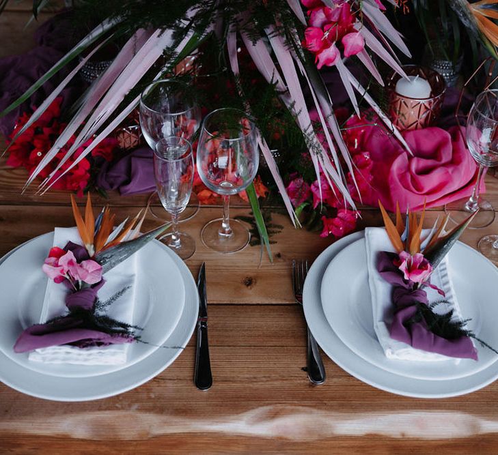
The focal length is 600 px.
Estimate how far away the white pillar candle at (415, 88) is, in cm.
112.3
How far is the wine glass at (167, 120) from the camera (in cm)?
94.0
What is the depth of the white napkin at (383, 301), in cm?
86.0
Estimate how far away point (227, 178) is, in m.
0.871
